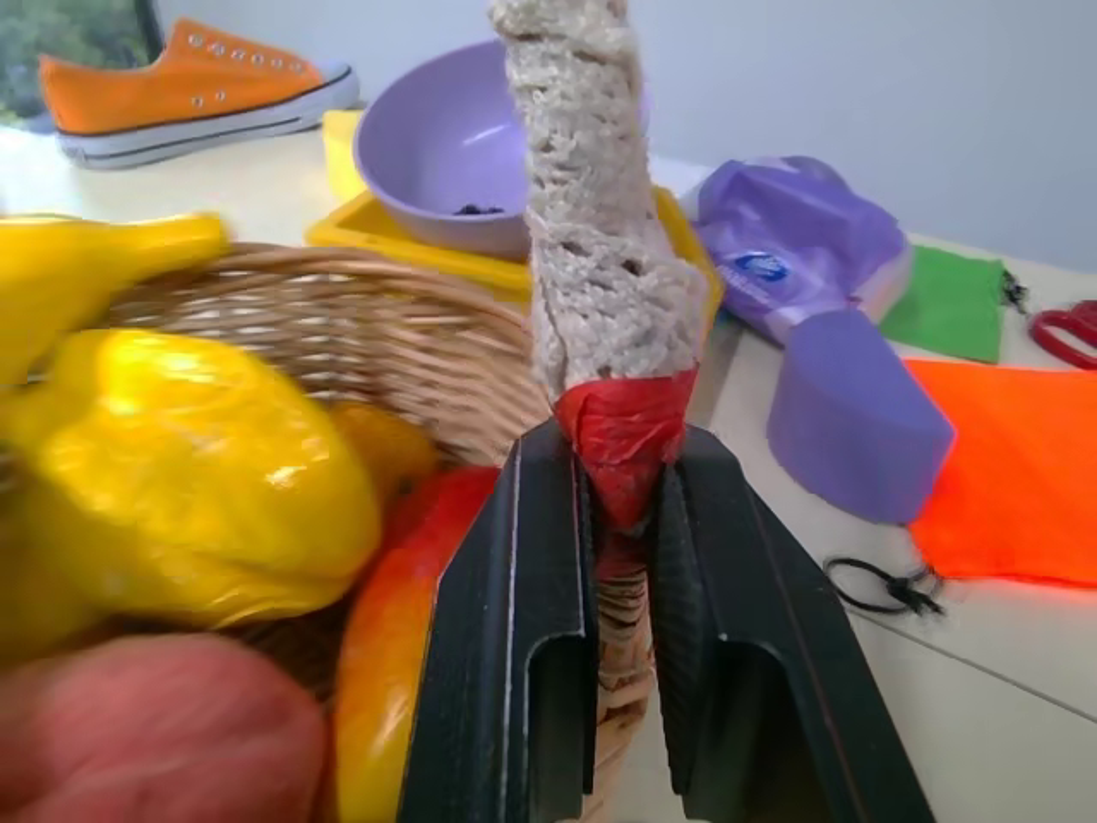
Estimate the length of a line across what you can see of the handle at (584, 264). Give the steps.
Physical span ≈ 1.7 cm
Edges: (532, 271), (675, 253)
Span in the image = √((675 − 532)² + (271 − 253)²) = 144 px
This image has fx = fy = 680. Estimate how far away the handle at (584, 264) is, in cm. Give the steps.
Distance from the camera = focal length × physical span ÷ span in the image = 680 × 1.7 ÷ 144 = 8.0 cm
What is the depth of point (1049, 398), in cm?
35.0
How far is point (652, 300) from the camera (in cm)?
7.3
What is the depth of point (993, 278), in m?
0.464
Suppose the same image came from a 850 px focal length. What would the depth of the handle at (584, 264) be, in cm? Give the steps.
Distance from the camera = focal length × physical span ÷ span in the image = 850 × 1.7 ÷ 144 = 10.0 cm
